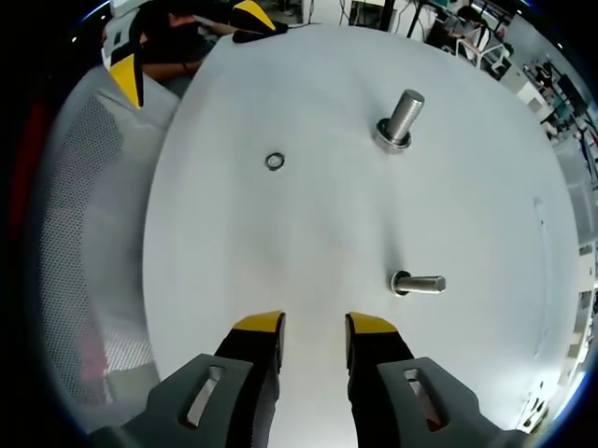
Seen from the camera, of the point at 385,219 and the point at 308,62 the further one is the point at 308,62.
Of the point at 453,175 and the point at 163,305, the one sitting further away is the point at 453,175.
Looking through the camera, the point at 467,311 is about 0.14 m away.
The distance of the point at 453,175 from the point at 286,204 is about 0.18 m.
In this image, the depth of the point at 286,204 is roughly 0.16 m.
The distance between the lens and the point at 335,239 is 0.15 m.
